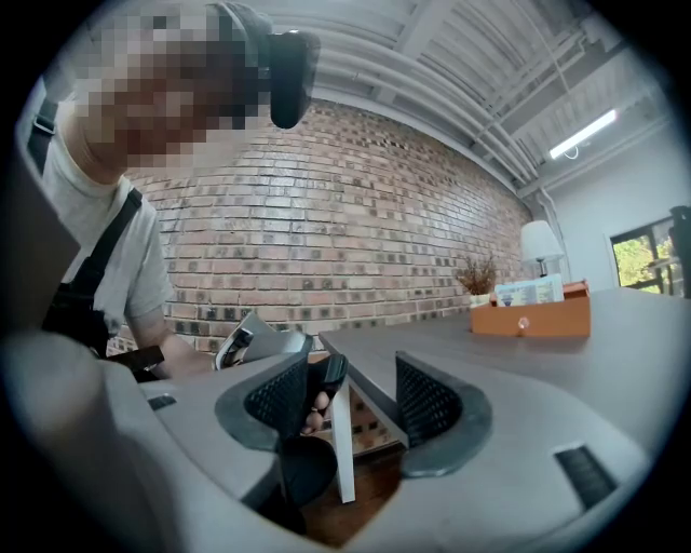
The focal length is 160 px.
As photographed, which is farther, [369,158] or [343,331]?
[369,158]

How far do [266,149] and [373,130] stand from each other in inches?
30.39

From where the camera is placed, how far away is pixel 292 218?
2.128 feet

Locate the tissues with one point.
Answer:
(528, 288)

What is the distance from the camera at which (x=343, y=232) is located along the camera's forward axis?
2.314ft

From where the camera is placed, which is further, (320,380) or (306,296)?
(306,296)

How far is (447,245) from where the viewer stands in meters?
0.90

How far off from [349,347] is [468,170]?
1981 millimetres

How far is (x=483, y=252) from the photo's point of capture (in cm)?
102.4

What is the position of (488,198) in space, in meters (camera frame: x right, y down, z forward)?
(1.459, -0.794, 1.285)

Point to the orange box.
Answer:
(528, 313)

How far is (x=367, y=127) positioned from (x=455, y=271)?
3.784 feet

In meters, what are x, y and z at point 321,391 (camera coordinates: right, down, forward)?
(-0.024, 0.104, 0.126)

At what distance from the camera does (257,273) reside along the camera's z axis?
56.6 cm

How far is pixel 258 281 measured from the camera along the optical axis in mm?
562

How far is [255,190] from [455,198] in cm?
131.4

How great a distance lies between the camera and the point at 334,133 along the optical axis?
32.68 inches

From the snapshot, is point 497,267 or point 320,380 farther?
point 497,267

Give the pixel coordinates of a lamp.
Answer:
[537, 240]

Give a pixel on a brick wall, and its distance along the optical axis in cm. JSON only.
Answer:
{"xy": [356, 216], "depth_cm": 74.2}

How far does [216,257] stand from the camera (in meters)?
0.53

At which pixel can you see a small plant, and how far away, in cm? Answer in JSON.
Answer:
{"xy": [479, 278], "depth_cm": 59.2}
